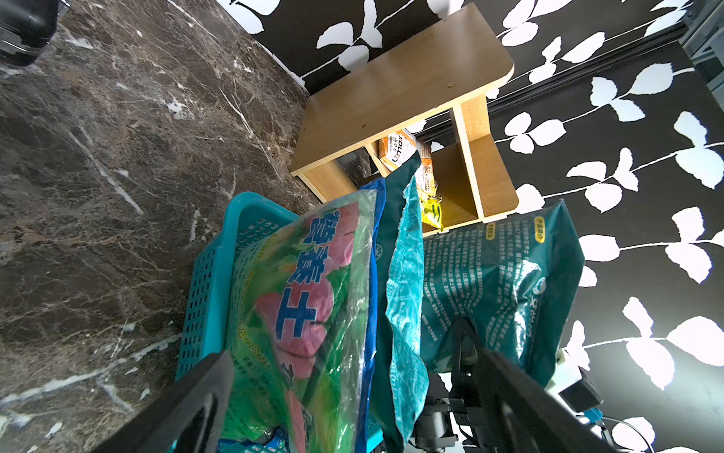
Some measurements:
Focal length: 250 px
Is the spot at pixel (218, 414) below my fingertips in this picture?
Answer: Yes.
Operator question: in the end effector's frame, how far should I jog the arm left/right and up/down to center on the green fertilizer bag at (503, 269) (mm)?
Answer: The gripper should go 162 mm to the right and 81 mm down.
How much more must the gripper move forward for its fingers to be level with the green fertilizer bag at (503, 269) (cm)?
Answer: Around 16.1 cm to go.
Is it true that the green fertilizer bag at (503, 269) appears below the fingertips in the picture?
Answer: No.
